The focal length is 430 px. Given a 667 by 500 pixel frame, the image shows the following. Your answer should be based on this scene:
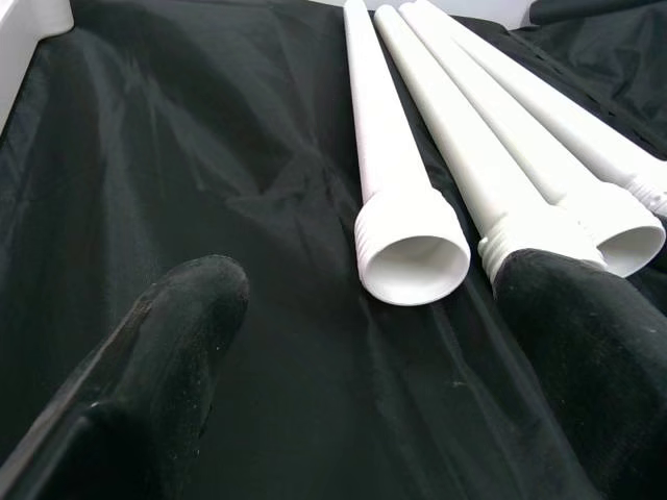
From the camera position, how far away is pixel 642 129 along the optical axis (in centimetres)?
42.8

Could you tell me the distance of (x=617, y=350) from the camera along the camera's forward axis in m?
0.063

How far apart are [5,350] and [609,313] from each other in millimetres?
177

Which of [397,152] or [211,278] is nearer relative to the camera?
[211,278]

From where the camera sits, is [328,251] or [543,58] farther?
[543,58]

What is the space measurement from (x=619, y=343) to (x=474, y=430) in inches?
4.28

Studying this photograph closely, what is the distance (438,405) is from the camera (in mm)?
161

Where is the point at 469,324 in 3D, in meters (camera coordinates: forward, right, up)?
(0.195, 0.060, -0.035)

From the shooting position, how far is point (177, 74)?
0.318 m

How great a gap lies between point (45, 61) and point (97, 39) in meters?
0.052

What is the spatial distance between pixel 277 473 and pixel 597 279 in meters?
0.107

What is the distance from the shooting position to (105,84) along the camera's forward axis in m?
0.292

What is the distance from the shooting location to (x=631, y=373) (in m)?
0.060

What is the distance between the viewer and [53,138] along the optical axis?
0.238 meters

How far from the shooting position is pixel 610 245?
0.221 metres

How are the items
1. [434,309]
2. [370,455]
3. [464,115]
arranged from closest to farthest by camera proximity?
[370,455] → [434,309] → [464,115]

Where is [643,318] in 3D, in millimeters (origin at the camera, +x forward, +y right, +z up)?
(64, 46, -10)

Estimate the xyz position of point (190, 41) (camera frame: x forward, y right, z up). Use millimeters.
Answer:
(362, -127, 178)

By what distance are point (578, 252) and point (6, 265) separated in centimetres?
23.2

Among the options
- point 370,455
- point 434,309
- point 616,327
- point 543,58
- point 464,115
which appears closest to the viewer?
point 616,327

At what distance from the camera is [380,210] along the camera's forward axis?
0.605 feet

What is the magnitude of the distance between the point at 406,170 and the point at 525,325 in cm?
12.9

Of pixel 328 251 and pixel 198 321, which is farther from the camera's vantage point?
pixel 328 251
